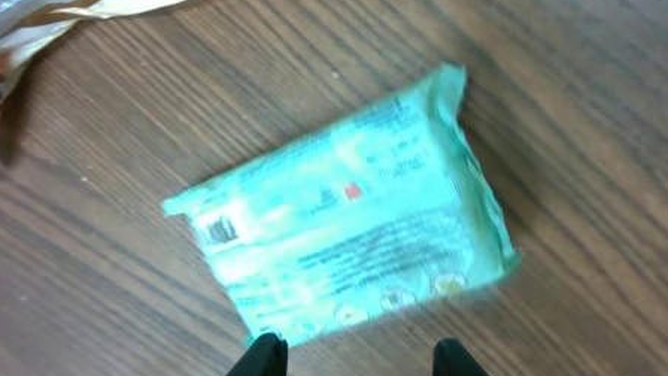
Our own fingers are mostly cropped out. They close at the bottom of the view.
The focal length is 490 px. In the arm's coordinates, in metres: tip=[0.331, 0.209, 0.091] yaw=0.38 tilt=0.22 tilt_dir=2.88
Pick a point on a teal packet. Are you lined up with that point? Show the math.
Teal packet: at (351, 229)
Where the gripper would land: (409, 240)
Gap right in the picture ≈ -0.018 m
Gap up in the picture ≈ 0.003 m
Picture right, in the arm's axes = (cos(yaw), sin(yaw)) = (cos(0.38), sin(0.38)) = (0.929, 0.371)
Picture up, in the arm's axes = (-sin(yaw), cos(yaw)) = (-0.371, 0.929)
Move = gap right · picture right + gap up · picture up = -0.018 · (0.929, 0.371) + 0.003 · (-0.371, 0.929) = (-0.018, -0.004) m
Target = tip + move = (0.331, 0.209) + (-0.018, -0.004) = (0.313, 0.205) m
Length of the move = √((-0.018)² + (-0.004)²) = 0.018 m
Lined up (within 0.02 m)? 0.018 < 0.02, so yes
